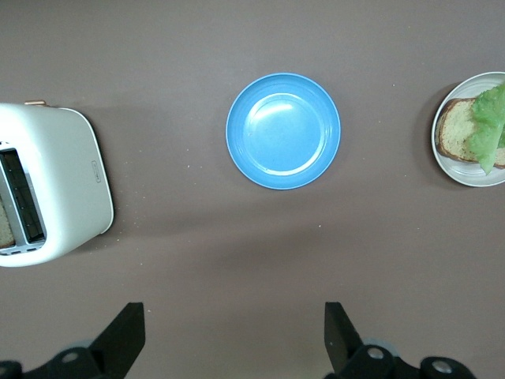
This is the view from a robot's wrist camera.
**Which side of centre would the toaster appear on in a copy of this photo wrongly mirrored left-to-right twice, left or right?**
left

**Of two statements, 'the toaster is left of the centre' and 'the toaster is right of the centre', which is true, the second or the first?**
the first

